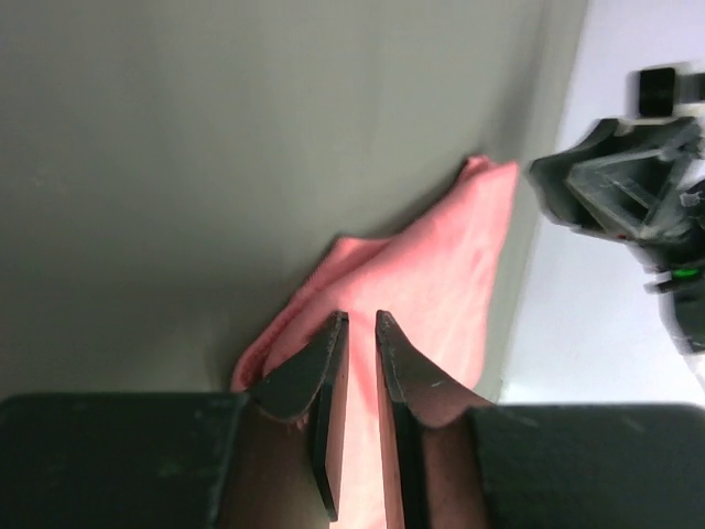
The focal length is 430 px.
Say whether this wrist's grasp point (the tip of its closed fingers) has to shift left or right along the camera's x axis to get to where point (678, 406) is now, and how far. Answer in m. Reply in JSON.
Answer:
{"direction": "right", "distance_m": 0.024}

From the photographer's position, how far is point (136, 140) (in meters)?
0.090

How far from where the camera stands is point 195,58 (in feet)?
0.317

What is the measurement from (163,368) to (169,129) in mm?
60

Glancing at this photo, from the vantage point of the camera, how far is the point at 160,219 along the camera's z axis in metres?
0.100

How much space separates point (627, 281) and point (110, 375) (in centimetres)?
79.6

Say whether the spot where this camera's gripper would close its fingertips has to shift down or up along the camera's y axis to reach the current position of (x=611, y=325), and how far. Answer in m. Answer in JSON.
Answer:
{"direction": "down", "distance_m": 0.087}

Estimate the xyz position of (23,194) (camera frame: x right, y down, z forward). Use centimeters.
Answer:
(-5.9, -1.2, 7.5)

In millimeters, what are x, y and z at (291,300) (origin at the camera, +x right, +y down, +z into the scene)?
(-23, 12, 151)

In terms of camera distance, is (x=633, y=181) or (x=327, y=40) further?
(x=633, y=181)

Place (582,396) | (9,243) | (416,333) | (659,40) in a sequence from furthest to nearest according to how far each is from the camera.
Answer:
(582,396) → (659,40) → (416,333) → (9,243)

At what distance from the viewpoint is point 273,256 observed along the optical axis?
0.454ft

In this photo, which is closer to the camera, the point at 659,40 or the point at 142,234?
the point at 142,234

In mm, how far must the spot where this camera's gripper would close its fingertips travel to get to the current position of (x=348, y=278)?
18

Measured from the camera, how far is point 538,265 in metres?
0.778

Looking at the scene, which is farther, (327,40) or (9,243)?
(327,40)

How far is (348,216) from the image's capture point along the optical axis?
172mm

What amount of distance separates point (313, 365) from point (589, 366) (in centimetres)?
84.4

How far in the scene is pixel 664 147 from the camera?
1.015 feet

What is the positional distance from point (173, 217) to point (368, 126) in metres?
0.091

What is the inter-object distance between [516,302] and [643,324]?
241 mm

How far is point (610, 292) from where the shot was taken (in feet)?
2.400

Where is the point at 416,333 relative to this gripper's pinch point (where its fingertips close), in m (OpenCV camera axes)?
(0.030, 0.017, 0.079)

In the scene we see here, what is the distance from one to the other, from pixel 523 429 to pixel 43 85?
0.293 feet

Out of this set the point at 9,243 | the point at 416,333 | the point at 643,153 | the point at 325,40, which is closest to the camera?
the point at 9,243

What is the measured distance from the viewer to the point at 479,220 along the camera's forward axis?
27.9 cm

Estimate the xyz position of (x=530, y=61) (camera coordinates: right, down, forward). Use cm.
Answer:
(14.7, -17.4, 36.4)
